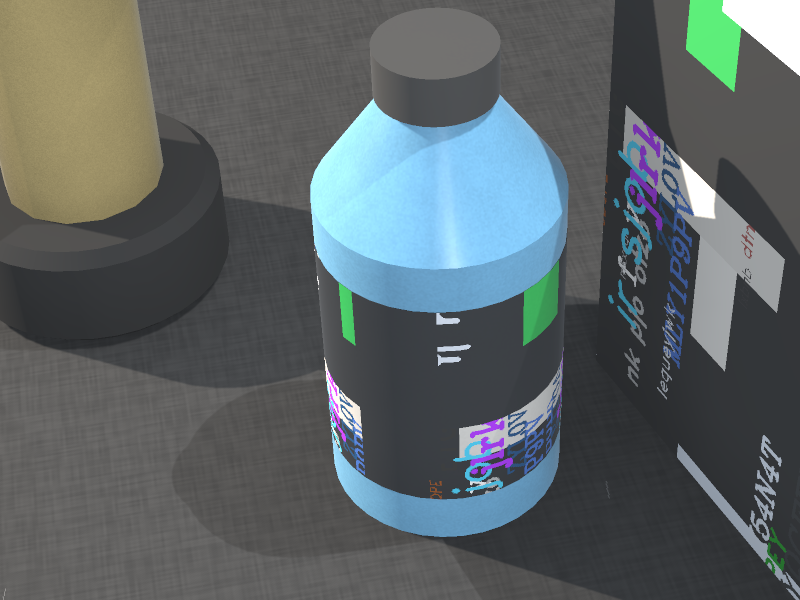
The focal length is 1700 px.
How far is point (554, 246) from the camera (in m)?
0.408
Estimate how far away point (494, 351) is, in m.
0.413
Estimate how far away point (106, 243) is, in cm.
49.8
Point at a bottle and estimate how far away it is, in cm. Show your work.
Pixel: (442, 286)
Edge pixels: (317, 272), (565, 272)
Span in pixels = 565 - 317 = 248 px
Actual span ≈ 6.1 cm
Distance from the camera = focal length · actual span / span in pixels = 1700 · 6.1 / 248 = 41.8 cm
